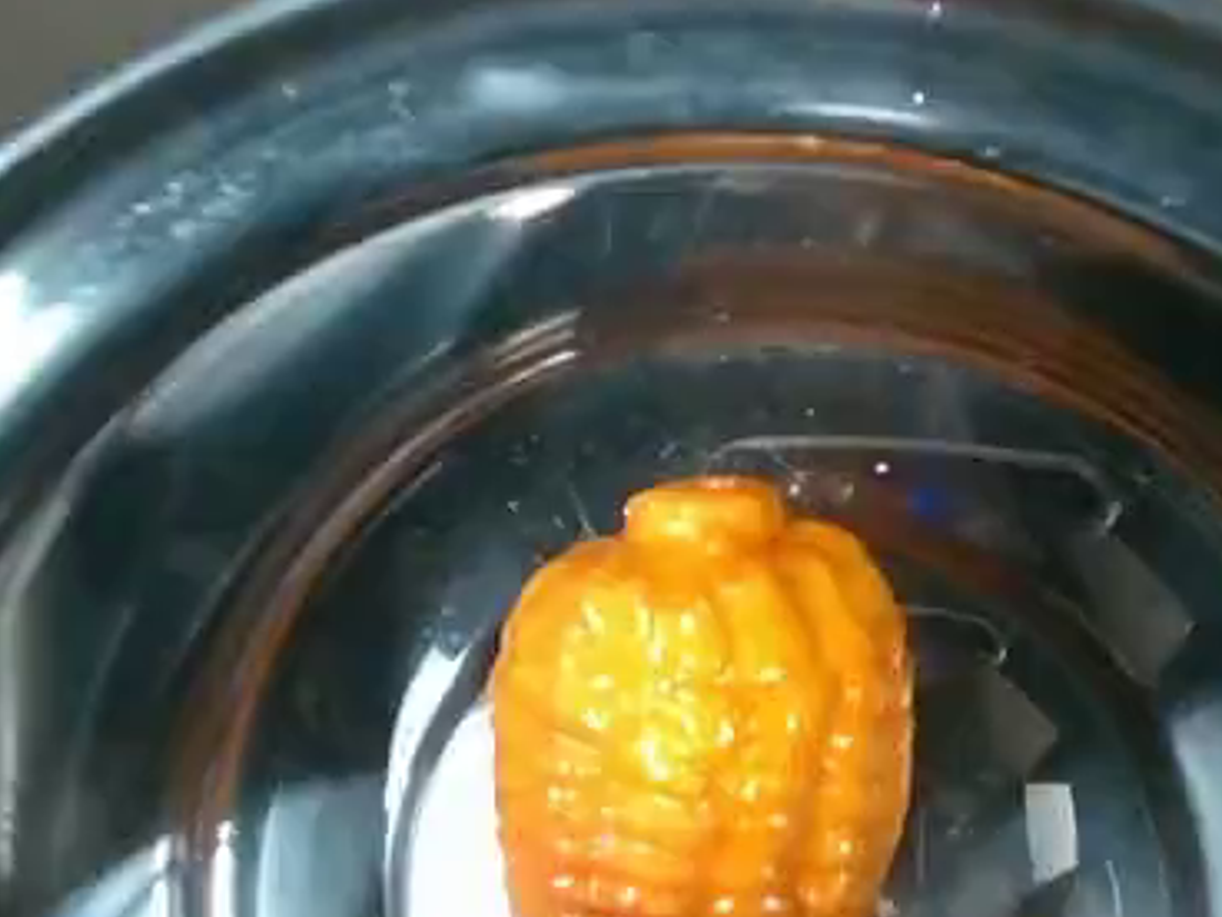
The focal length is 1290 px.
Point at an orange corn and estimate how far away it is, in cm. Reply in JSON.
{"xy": [705, 809], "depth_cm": 12.0}
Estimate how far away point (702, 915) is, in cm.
12.0
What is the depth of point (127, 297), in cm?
14.8
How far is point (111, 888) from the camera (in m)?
0.19
